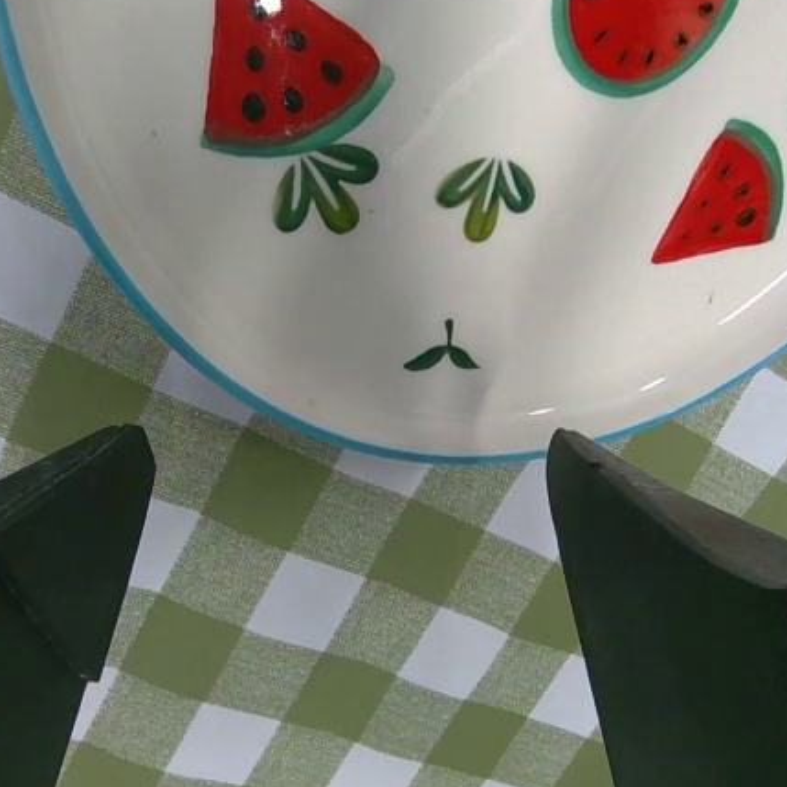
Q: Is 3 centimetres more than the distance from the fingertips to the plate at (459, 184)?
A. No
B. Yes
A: A
